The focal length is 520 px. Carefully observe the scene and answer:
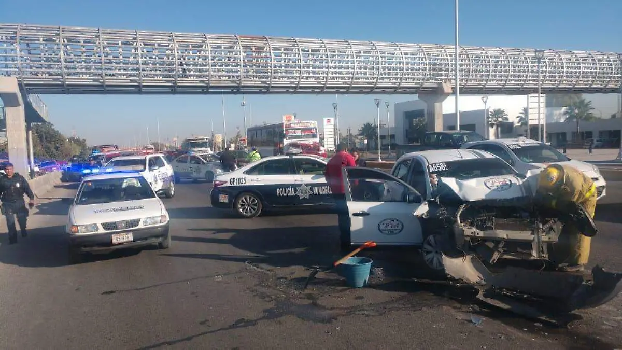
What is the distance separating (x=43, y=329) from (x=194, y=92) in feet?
84.8

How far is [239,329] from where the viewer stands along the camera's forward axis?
5.48m

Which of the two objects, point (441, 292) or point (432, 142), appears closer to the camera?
point (441, 292)

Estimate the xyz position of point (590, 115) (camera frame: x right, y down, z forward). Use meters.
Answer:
(35.65, -7.53, 66.19)

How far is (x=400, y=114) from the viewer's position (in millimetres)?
75938

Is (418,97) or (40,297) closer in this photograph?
(40,297)

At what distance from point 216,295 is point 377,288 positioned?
2.10 meters

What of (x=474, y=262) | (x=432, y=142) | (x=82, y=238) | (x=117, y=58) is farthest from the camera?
(x=117, y=58)

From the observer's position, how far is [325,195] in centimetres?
1328

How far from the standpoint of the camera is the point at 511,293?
609 centimetres

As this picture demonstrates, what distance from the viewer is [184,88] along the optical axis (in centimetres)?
2984

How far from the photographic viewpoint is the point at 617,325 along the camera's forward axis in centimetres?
520

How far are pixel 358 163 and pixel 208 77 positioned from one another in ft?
57.9

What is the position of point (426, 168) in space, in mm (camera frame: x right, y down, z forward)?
(1939, -113, 8688)

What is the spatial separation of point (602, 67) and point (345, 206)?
37.5 metres

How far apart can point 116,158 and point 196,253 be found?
35.0 feet

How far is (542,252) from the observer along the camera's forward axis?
6531mm

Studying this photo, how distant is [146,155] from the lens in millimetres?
19016

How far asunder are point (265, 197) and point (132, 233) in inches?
197

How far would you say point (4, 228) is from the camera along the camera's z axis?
44.9 feet

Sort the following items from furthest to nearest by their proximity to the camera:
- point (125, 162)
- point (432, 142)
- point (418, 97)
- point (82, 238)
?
point (418, 97), point (432, 142), point (125, 162), point (82, 238)

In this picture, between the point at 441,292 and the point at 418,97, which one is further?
the point at 418,97

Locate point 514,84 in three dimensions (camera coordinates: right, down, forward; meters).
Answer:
(14.22, -6.34, 36.28)
